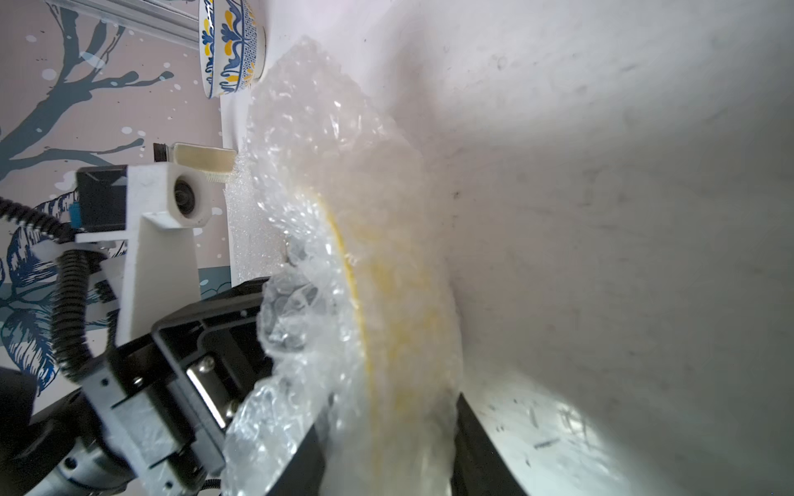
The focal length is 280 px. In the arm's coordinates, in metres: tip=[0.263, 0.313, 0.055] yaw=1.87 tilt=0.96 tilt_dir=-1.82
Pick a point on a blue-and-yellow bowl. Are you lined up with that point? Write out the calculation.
Blue-and-yellow bowl: at (230, 47)
Going straight down, the gripper lands at: (475, 366)
Error right in the image ≈ -0.258 m
Error up in the image ≈ 0.233 m
Image right, in the arm's axes = (cos(yaw), sin(yaw)) = (cos(1.87), sin(1.87)) = (-0.295, 0.956)
Image up, in the arm's axes = (-sin(yaw), cos(yaw)) = (-0.956, -0.295)
Move = error right × image right + error up × image up = -0.258 × (-0.295, 0.956) + 0.233 × (-0.956, -0.295) = (-0.147, -0.315) m
New position = tip + move = (0.263, 0.313) + (-0.147, -0.315) = (0.116, -0.002) m
Length of the move = √((-0.147)² + (-0.315)²) = 0.348 m
Lined up (within 0.02 m)? 0.348 ≥ 0.02, so no
